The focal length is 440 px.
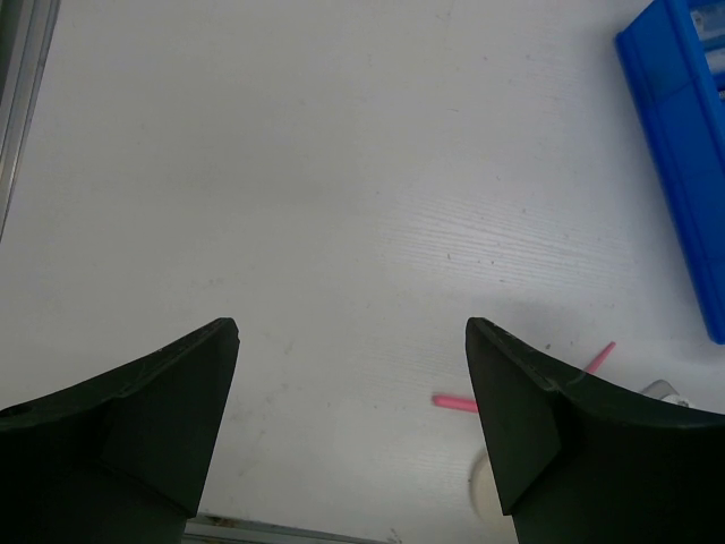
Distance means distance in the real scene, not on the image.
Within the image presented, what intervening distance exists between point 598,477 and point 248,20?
48.8cm

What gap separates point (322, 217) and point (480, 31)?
0.25 metres

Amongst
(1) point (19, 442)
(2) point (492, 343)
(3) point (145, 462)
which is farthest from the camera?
(2) point (492, 343)

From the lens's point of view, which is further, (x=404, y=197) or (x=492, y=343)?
(x=404, y=197)

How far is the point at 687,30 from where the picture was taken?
1.238 feet

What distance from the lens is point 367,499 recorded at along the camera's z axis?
0.41 meters

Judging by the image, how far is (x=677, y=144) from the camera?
0.41 meters

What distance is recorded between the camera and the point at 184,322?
0.41 m

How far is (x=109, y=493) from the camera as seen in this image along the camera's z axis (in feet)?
0.25

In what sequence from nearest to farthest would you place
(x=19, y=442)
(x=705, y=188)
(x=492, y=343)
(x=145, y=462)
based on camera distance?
(x=19, y=442), (x=145, y=462), (x=492, y=343), (x=705, y=188)

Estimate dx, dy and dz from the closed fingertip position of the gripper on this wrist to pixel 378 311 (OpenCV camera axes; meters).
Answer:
(0.018, 0.015, 0.274)

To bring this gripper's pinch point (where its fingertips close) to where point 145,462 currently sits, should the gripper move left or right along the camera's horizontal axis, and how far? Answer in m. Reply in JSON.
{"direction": "left", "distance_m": 0.039}

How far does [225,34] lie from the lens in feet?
1.41

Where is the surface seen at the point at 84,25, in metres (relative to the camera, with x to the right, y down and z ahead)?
(-0.271, -0.244, 0.423)

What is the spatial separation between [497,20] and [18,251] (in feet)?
1.70

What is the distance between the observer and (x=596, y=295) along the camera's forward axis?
1.438 feet

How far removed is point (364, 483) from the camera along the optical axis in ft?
1.35

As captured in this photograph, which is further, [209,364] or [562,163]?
[562,163]

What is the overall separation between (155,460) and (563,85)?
0.49 meters

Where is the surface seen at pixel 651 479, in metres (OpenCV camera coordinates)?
(0.036, 0.025, 0.055)

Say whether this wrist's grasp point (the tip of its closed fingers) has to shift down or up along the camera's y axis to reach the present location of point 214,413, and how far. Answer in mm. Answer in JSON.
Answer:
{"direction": "down", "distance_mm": 23}

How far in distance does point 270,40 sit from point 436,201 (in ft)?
0.75

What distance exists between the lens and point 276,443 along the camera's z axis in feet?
1.34

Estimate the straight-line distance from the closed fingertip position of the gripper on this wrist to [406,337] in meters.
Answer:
0.28

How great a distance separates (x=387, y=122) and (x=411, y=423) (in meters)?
0.29

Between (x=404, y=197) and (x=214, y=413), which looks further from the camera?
(x=404, y=197)

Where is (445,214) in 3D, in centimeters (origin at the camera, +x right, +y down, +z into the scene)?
(7.8, -6.2, 43.3)
